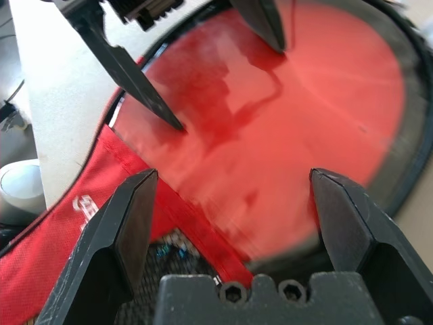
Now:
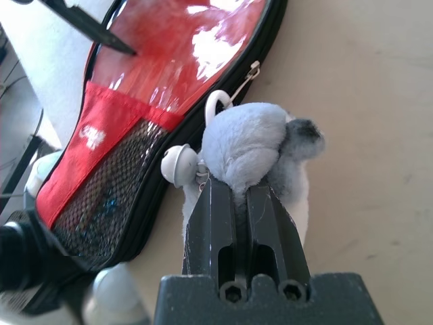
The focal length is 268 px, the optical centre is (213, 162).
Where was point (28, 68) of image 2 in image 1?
[26, 62]
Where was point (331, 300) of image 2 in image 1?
on the gripper
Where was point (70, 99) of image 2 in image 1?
[71, 131]
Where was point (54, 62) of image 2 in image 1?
[63, 69]
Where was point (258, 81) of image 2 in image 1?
hidden
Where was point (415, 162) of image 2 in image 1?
out of view
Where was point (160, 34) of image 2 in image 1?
[224, 104]
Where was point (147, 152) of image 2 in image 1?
hidden
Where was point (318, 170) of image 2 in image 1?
out of view
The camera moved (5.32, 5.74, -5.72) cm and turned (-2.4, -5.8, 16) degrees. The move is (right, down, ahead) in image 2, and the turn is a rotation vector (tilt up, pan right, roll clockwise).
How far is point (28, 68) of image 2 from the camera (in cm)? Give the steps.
Match in image 1: (26, 62)
Lens distortion: small
With the camera's turn undone = (26, 62) rotated by (2.4, 5.8, -16) degrees = (42, 105)
Parallax in y = 105 - 68 = 37 px
Pixels from centre = 105 - 162 = -57 px
Depth = (focal length * move down - pixels from centre * move ahead) / parallax = (268 * 5.74 - (-57) * (-5.72)) / 37 = (1538.32 - 326.04) / 37 = 1212.28 / 37 = 32.8 cm
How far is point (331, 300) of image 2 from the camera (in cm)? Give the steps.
Match in image 1: it moves with the camera, so can't triangulate
Estimated depth ~ 5.6 cm
